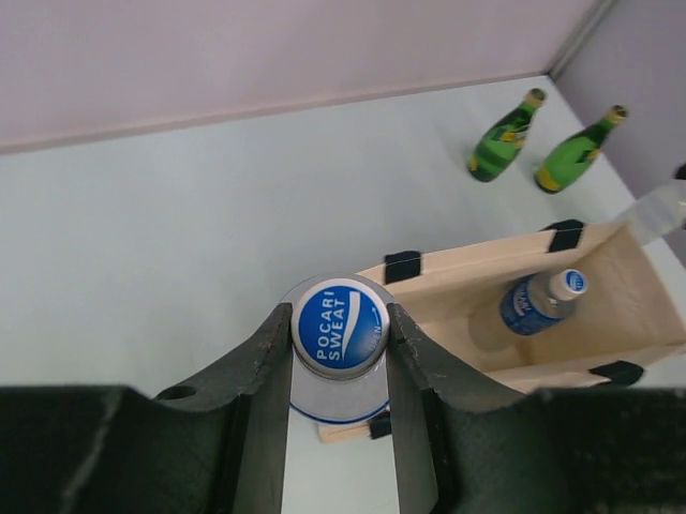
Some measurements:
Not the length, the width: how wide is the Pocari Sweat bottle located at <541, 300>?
64 mm

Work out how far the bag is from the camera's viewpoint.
443 mm

